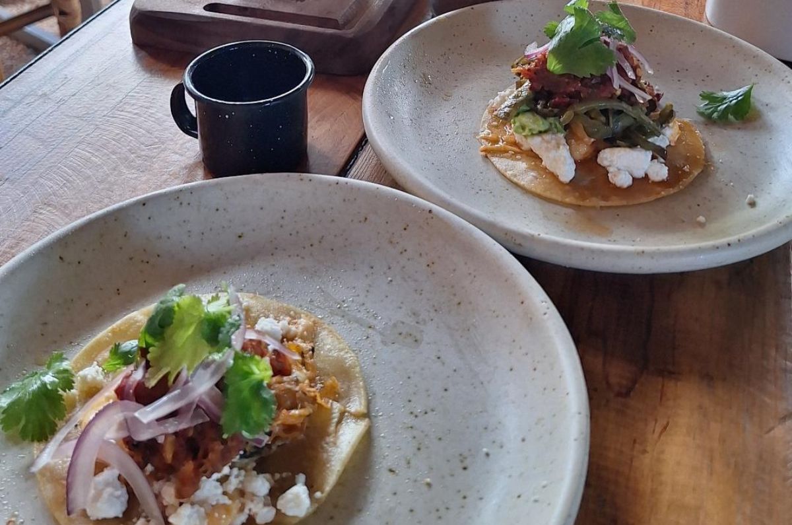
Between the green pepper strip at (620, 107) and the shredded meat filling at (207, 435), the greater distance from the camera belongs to the green pepper strip.
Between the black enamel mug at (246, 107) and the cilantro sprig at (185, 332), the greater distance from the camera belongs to the black enamel mug.
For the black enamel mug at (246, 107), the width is 2.8 inches.
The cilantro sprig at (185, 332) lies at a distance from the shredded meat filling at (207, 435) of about 1.6 inches.
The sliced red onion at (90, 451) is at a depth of 15.7 inches.
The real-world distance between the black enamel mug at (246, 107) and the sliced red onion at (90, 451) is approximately 7.4 inches.
